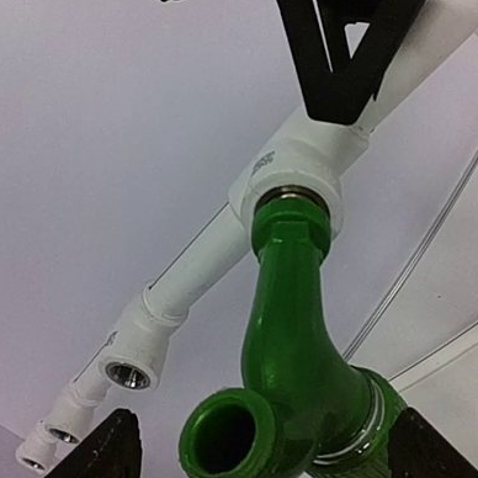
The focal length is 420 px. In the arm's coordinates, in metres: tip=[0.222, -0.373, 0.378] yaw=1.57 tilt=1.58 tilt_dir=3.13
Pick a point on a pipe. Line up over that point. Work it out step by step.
Pipe: pixel (317, 414)
Going straight down, the gripper lands: right of the picture
Error right in the picture ≈ 0.016 m, after correcting for the viewing angle (in raw pixels, the point is left of the landing spot)
Error up in the picture ≈ -0.005 m
Picture right, in the arm's axes = (cos(yaw), sin(yaw)) = (cos(1.57), sin(1.57)) = (0.001, 1.000)
Picture up, in the arm's axes = (-sin(yaw), cos(yaw)) = (-1.000, 0.001)
Move = error right × picture right + error up × picture up = 0.016 × (0.001, 1.000) + (-0.005) × (-1.000, 0.001) = (0.005, 0.016) m
Target = tip + move = (0.222, -0.373) + (0.005, 0.016) = (0.227, -0.357) m
Distance to move = √(0.005² + 0.016²) = 0.017 m
Lined up before the move (within 0.02 m)? 0.017 < 0.02, so yes
